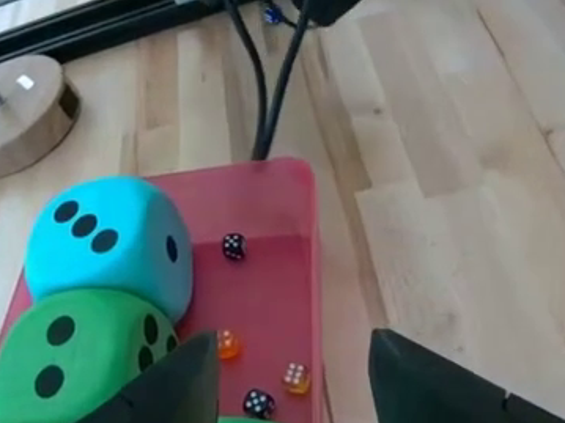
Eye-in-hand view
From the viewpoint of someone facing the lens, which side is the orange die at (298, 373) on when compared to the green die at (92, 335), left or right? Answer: left
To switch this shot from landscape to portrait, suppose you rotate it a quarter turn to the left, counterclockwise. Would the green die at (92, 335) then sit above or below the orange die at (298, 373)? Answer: below
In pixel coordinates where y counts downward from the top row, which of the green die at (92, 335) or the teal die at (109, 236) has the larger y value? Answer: the green die
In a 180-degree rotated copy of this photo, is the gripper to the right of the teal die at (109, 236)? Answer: no
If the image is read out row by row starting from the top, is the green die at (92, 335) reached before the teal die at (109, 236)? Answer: no
